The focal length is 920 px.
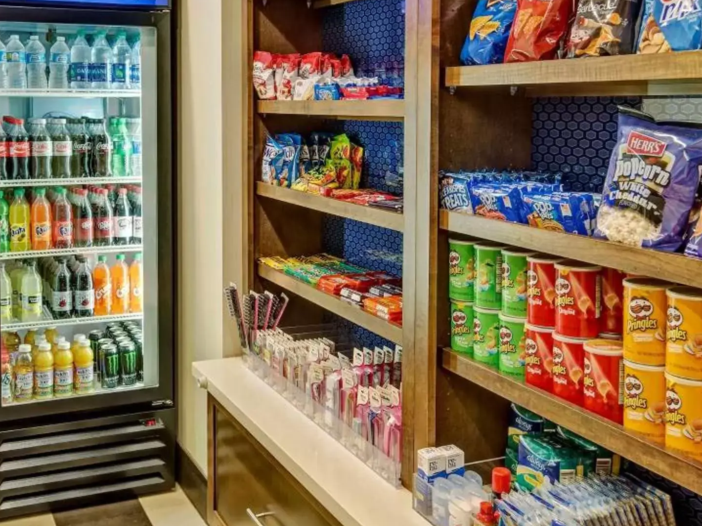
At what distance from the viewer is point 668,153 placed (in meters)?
1.62

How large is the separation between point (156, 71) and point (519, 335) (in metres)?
2.34

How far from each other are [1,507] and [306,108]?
2.10 metres

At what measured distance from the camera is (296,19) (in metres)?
3.40

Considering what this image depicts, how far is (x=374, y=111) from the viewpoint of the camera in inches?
99.7

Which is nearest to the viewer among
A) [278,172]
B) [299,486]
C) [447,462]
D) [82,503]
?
[447,462]

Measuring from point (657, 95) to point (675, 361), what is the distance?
61 centimetres

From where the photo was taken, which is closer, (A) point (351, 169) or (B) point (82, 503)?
(A) point (351, 169)

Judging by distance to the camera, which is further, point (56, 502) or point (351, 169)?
point (56, 502)

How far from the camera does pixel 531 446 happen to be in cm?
217

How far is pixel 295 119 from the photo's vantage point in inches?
134

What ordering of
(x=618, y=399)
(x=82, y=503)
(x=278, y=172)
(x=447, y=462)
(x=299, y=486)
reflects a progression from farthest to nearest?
(x=82, y=503)
(x=278, y=172)
(x=299, y=486)
(x=447, y=462)
(x=618, y=399)

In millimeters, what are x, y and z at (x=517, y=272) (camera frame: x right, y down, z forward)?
(365, 21, 2045)

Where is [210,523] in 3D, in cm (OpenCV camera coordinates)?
(-52, 96, 339)

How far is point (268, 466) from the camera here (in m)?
2.84

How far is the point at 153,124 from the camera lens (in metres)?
3.89

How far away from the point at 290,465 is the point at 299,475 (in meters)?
0.08

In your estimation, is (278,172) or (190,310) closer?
(278,172)

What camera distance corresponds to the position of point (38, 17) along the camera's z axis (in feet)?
11.7

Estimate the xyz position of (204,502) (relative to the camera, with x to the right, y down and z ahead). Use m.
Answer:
(-0.60, 0.98, 3.76)

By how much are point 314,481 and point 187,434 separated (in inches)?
64.5

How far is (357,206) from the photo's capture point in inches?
104

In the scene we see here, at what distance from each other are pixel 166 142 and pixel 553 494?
2.44 metres
